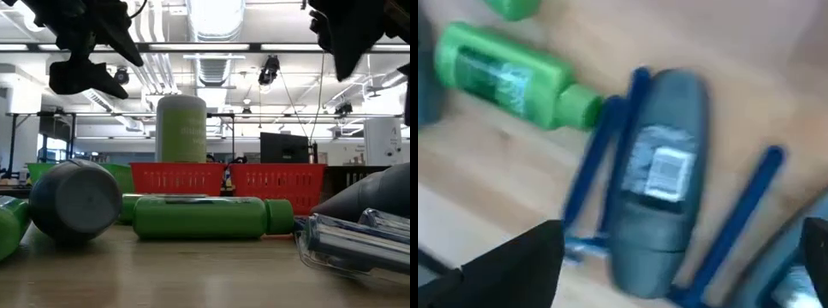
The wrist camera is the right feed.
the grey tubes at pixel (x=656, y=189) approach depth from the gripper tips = 0.066 m
